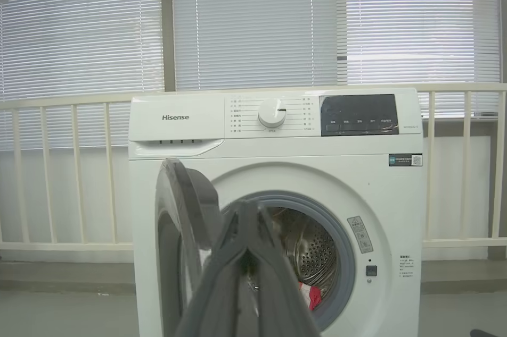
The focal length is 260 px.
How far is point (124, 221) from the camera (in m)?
1.420
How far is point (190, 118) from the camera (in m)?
0.513
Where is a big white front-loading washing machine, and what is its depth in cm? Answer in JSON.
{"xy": [311, 150], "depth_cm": 50.2}
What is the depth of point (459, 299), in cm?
121.2
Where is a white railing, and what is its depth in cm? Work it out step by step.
Pixel: (458, 243)
Endpoints: (474, 83), (474, 246)
Apparent size = 246 - 83 = 163 px
True size: about 87.8 cm
Depth = focal length * true size / apparent size = 260 * 87.8 / 163 = 140.0 cm
